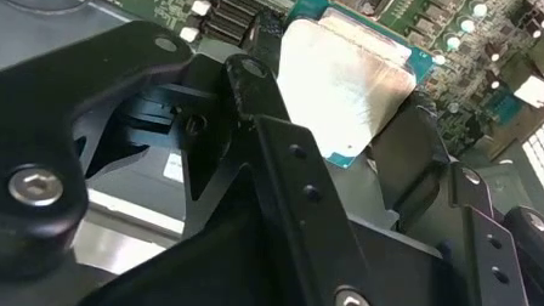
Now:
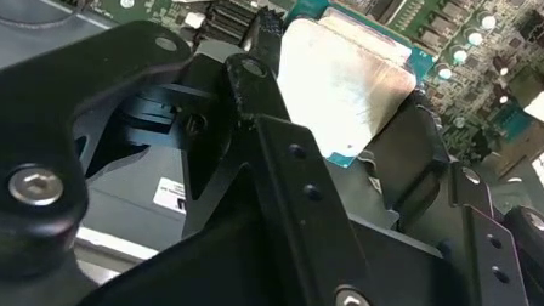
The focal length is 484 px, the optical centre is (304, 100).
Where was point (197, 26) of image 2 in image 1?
[203, 13]
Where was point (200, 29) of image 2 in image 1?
[206, 17]
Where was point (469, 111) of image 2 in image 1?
[462, 96]
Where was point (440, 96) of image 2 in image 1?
[434, 82]
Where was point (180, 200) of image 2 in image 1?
hidden
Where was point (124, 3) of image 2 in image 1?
out of view
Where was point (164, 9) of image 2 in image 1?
out of view
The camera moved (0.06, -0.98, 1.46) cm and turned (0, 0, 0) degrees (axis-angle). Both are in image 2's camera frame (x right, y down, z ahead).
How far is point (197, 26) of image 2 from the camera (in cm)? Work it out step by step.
In image 1: (203, 13)
Lens distortion: small
Without the rotation = (203, 13) rotated by (0, 0, 0) degrees = (203, 13)
Disparity in y = 13 − 26 = -13 px
Pixels from centre = 13 − 100 = -87 px
Depth = (focal length × move down − pixels from centre × move ahead) / disparity = (484 × (-0.98) − (-87) × 1.46) / (-13) = (-474.32 − (-127.02)) / (-13) = -347.3 / (-13) = 26.7 cm
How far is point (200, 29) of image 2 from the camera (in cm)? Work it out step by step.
In image 1: (206, 17)
Lens distortion: small
Without the rotation = (206, 17) rotated by (0, 0, 0) degrees = (206, 17)
Disparity in y = 17 − 29 = -12 px
Pixels from centre = 17 − 100 = -83 px
Depth = (focal length × move down − pixels from centre × move ahead) / disparity = (484 × (-0.98) − (-83) × 1.46) / (-12) = (-474.32 − (-121.18)) / (-12) = -353.14 / (-12) = 29.4 cm
